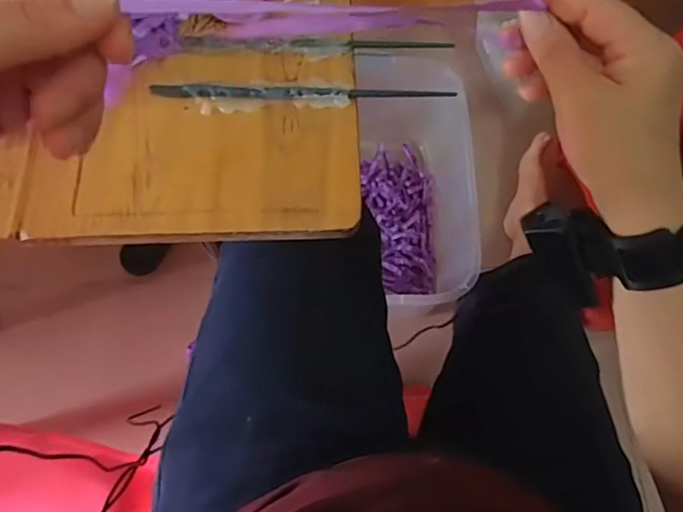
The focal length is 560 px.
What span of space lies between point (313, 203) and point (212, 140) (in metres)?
0.092

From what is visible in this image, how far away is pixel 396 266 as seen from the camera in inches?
44.29

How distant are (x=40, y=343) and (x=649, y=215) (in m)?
1.147

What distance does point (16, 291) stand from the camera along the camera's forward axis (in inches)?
44.63

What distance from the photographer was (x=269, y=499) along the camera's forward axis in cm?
44.4

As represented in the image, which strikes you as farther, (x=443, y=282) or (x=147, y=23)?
(x=443, y=282)

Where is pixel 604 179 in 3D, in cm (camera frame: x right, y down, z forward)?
(14.3, -4.3, 29.8)

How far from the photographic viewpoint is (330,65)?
1.464 feet

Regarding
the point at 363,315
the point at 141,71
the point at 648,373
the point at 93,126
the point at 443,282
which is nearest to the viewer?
the point at 93,126

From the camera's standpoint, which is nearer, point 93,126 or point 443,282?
point 93,126

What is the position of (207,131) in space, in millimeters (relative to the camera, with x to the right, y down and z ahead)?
(-101, -96, 424)

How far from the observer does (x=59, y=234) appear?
399mm

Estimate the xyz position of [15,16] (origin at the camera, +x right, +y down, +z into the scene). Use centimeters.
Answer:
(-10.6, -7.9, 18.1)

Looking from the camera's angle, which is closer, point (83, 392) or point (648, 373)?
point (648, 373)

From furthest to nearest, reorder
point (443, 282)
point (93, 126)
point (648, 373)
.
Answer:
point (443, 282) → point (648, 373) → point (93, 126)

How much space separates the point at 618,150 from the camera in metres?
0.285

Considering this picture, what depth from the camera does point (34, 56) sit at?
7.33 inches

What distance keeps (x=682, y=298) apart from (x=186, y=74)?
1.253 ft

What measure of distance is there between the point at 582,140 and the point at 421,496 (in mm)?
244

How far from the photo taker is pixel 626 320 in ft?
1.192

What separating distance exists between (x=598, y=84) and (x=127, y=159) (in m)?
0.320

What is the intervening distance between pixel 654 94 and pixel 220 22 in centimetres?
33.8

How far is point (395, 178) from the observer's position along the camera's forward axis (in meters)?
1.196
